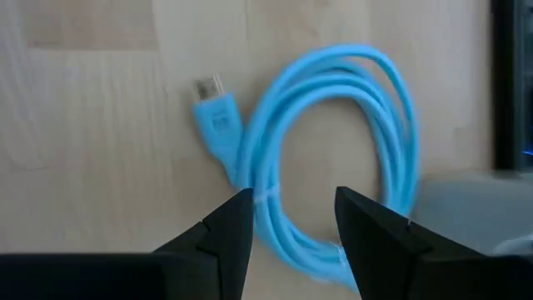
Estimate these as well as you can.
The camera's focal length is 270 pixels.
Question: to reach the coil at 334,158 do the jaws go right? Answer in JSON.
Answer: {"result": true}

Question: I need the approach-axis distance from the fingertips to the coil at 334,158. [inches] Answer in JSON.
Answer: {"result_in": 2.4}

